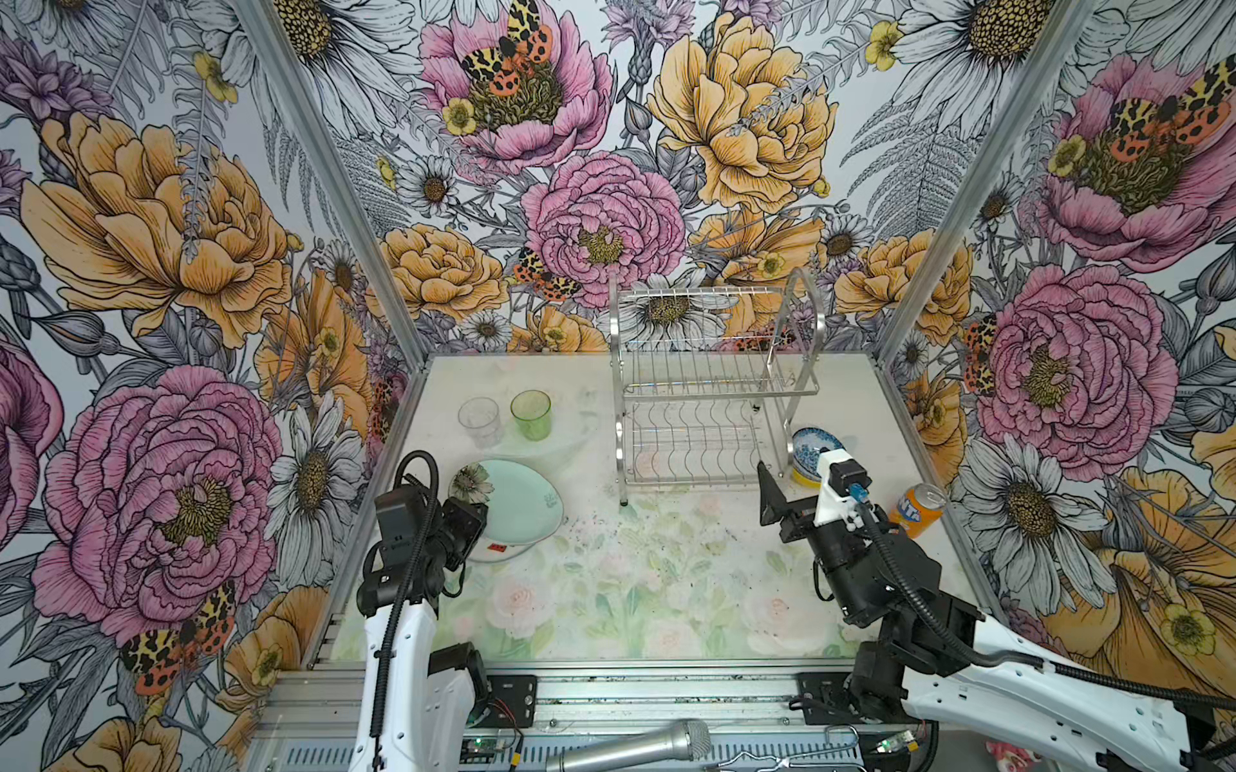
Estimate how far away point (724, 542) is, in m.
0.93
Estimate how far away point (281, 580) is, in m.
0.79
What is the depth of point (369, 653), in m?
0.50
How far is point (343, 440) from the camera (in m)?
0.96
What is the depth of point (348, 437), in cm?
97.5
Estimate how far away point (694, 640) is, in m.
0.82
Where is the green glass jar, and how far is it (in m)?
(528, 410), 1.036 m
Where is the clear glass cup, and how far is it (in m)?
(484, 424), 1.001 m
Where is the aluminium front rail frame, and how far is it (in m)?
(295, 706), 0.780 m
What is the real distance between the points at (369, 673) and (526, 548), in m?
0.41
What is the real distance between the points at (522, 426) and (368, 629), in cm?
54.6
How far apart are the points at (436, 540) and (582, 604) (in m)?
0.30
